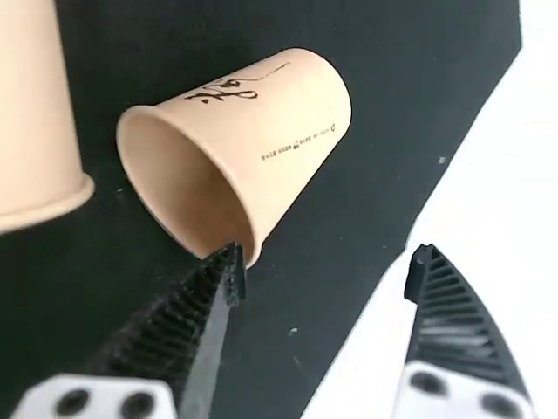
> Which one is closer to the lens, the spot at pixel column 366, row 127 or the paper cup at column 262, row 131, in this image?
The paper cup at column 262, row 131.
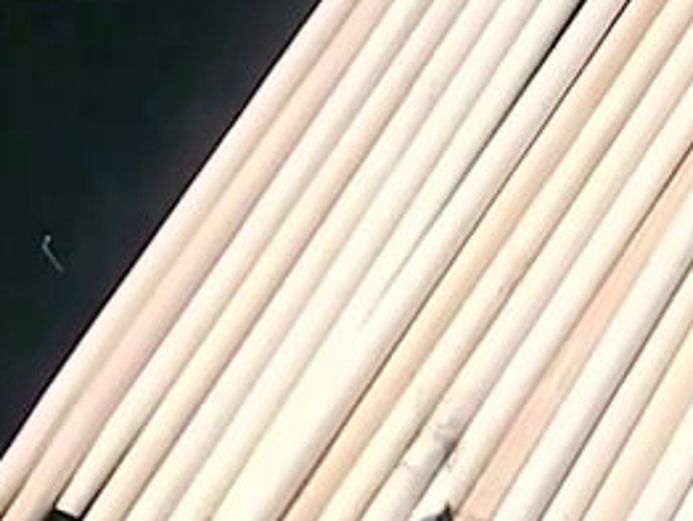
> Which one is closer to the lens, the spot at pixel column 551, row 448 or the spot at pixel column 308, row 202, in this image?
The spot at pixel column 551, row 448.
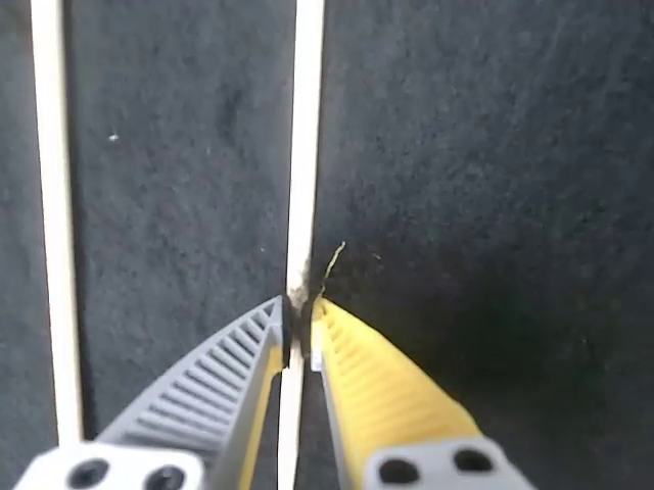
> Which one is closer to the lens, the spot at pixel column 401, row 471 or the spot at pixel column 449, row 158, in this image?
The spot at pixel column 401, row 471.
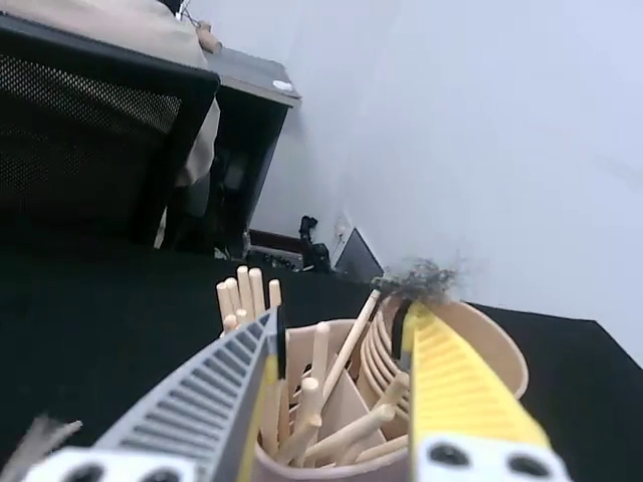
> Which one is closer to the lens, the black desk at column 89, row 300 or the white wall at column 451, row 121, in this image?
The black desk.
